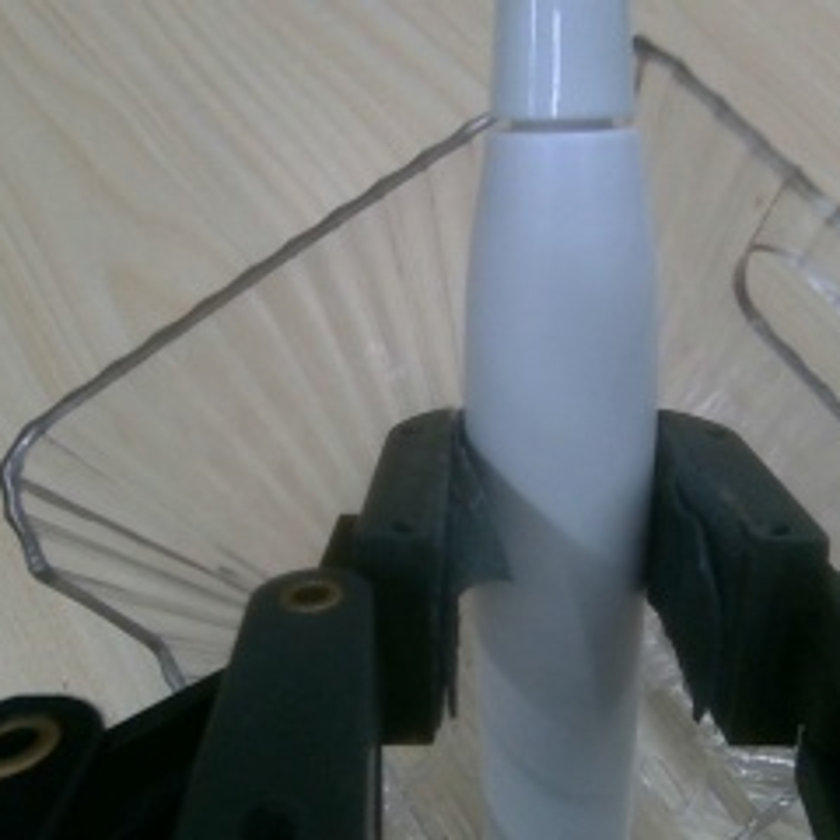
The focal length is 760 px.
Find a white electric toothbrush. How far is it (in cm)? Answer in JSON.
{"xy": [561, 299], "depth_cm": 8.2}
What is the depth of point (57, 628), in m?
0.180
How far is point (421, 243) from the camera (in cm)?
21.8
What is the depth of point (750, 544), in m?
0.071
